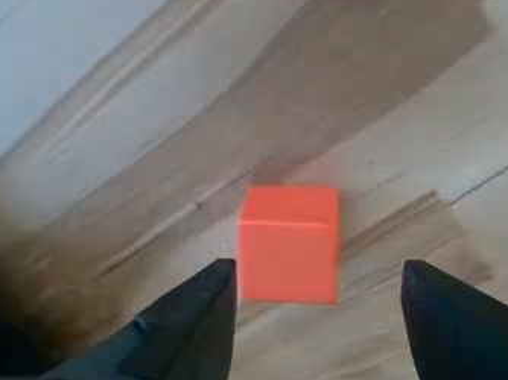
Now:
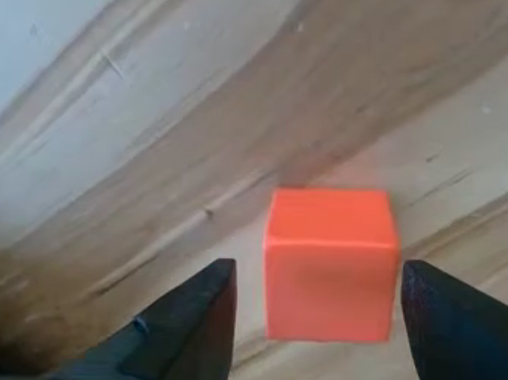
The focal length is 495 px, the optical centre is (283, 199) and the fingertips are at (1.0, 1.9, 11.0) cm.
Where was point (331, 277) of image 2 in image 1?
[290, 248]
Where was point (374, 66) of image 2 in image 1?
[326, 91]
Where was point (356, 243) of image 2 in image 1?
[308, 223]
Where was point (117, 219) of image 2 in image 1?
[125, 209]
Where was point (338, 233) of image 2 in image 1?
[295, 216]
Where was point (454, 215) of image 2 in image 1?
[393, 207]
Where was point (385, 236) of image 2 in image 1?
[331, 218]
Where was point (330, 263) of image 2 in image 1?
[289, 238]
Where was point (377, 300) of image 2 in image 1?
[329, 269]
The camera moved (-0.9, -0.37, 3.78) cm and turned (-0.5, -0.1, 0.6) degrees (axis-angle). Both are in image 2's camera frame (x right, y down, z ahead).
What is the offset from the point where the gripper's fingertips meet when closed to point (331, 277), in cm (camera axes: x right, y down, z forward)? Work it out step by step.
Match in image 1: (290, 248)
Lens distortion: small
With the camera's turn undone = (290, 248) rotated by (0.5, 0.1, -0.6) degrees = (291, 244)
Shift in x = 291 - 331 = -40 px
Pixels from centre = 291 - 283 = 8 px
Depth = (focal length * move right - pixels from centre * move ahead) / shift = (495 * (-0.9) - 8 * 3.78) / (-40) = (-445.5 - 30.24) / (-40) = -475.74 / (-40) = 11.9 cm
Right of the camera = (x - centre x) * depth / focal length = (331 - 283) * 11.9 / 495 = 1.2 cm
Down from the camera = (y - centre y) * depth / focal length = (277 - 199) * 11.9 / 495 = 1.9 cm
Offset = (right, down, depth) - fingertips = (1.2, 1.9, 11.9) - (1.0, 1.9, 11.0) = (0.2, 0.0, 0.9) cm
If I closed now, would that point be between the fingertips? maybe
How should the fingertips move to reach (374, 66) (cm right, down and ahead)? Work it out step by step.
Match in image 1: (326, 91)
Lens distortion: small
With the camera's turn undone = (326, 91) rotated by (0.5, 0.1, -0.6) degrees = (326, 86)
Shift in x = 326 - 374 = -48 px
Pixels from centre = 326 - 283 = 43 px
Depth = (focal length * move right - pixels from centre * move ahead) / shift = (495 * (-0.9) - 43 * 3.78) / (-48) = (-445.5 - 162.54) / (-48) = -608.04 / (-48) = 12.7 cm
Right of the camera = (x - centre x) * depth / focal length = (374 - 283) * 12.7 / 495 = 2.3 cm
Down from the camera = (y - centre y) * depth / focal length = (66 - 199) * 12.7 / 495 = -3.4 cm
Offset = (right, down, depth) - fingertips = (2.3, -3.4, 12.7) - (1.0, 1.9, 11.0) = (1.3, -5.3, 1.7) cm
If I closed now, would that point be between the fingertips? no
